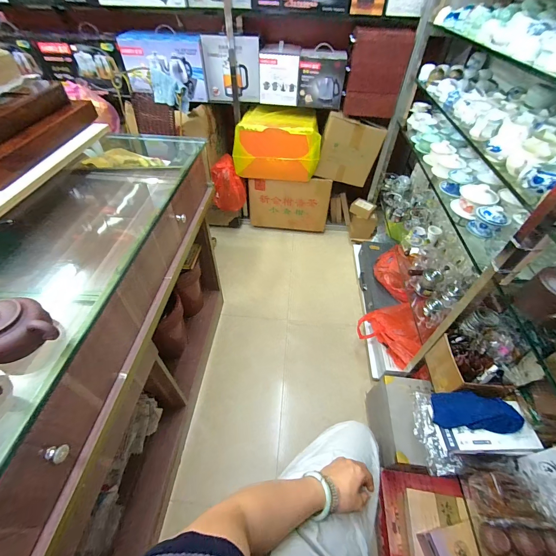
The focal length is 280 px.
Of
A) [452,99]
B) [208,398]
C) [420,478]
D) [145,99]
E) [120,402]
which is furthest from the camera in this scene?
[145,99]

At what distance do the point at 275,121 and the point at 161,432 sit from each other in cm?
151.9

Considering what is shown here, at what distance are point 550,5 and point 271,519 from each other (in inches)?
57.47

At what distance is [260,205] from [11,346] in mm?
1562

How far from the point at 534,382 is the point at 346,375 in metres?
0.723

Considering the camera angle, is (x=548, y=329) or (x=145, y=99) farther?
(x=145, y=99)

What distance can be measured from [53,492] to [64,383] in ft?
0.536

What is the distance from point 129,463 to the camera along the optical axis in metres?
0.927

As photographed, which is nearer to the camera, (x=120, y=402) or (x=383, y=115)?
(x=120, y=402)

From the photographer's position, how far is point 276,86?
1.444 m

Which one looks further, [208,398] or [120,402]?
[208,398]

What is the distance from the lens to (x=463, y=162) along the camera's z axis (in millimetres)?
966

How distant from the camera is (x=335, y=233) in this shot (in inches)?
76.67

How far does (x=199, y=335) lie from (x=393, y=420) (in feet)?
2.784

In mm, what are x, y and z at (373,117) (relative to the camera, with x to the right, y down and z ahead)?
(491, -823, 1437)

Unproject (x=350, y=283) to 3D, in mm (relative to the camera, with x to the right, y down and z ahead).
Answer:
(430, 34, 1661)

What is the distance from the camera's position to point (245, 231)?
1994 mm

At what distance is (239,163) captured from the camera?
1.620 m

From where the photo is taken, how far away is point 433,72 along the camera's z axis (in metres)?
1.188

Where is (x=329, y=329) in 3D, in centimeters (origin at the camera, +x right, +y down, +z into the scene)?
(26.9, 27.3, 147.6)

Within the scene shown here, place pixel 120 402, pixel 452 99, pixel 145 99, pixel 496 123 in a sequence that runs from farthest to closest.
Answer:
1. pixel 145 99
2. pixel 452 99
3. pixel 496 123
4. pixel 120 402

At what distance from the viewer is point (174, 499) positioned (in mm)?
975

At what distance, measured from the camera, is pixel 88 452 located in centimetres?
47.1
